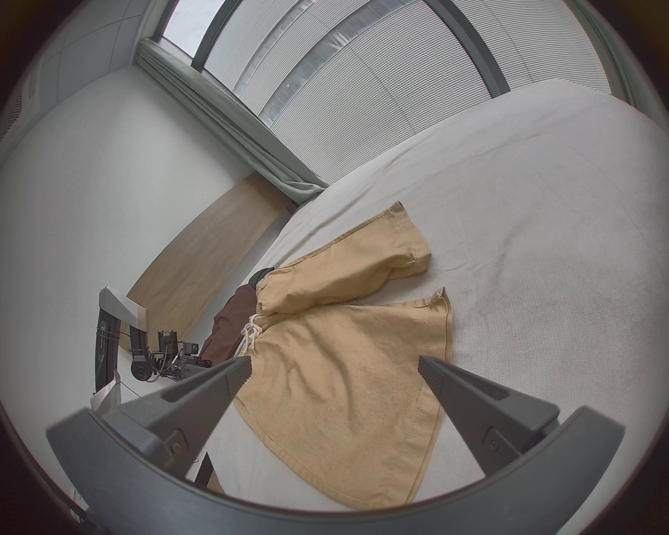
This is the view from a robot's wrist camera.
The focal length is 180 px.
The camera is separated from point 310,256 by 522 mm.
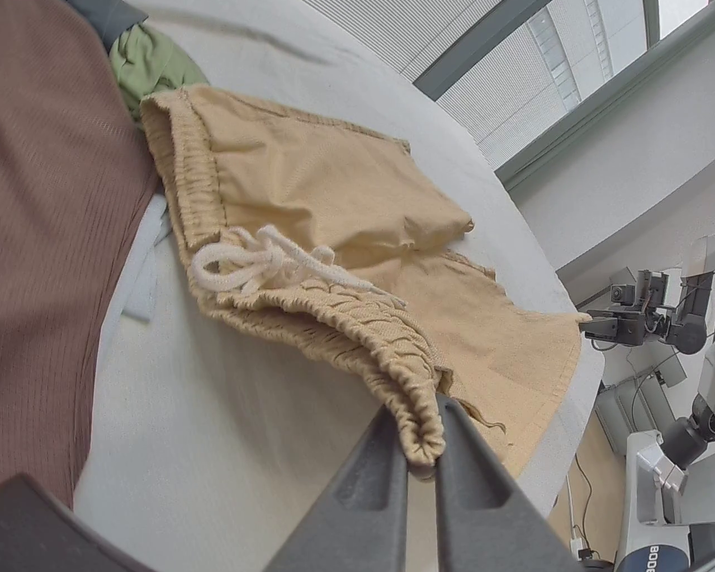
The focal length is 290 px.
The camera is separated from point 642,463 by 289 mm.
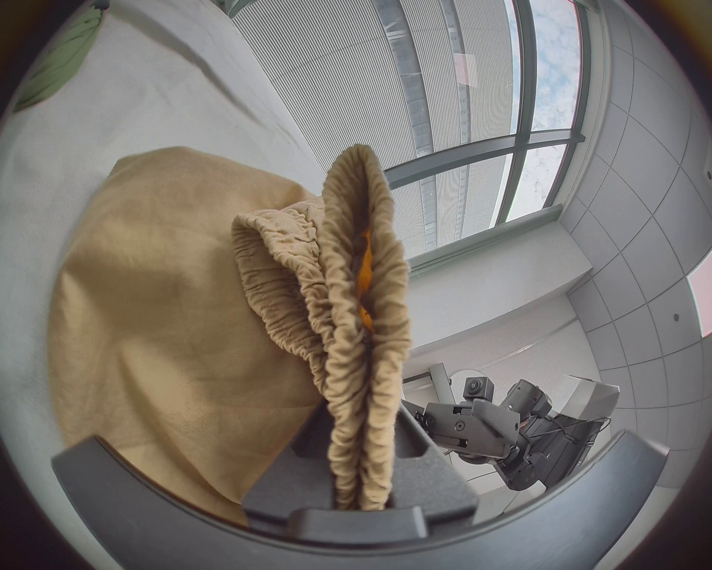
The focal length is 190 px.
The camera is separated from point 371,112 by 851 mm.
